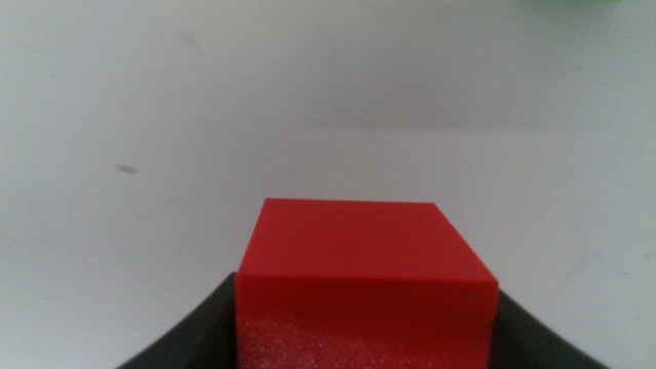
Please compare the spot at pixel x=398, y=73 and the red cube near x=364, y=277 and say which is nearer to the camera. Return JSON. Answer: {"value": "red cube near x=364, y=277"}
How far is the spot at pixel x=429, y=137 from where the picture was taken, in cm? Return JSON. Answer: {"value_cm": 20.4}
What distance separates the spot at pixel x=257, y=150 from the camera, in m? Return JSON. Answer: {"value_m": 0.199}
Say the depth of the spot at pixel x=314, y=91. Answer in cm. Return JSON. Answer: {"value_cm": 19.7}
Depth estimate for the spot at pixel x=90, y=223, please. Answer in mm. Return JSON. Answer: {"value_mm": 199}
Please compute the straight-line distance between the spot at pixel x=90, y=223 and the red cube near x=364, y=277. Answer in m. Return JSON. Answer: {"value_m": 0.156}
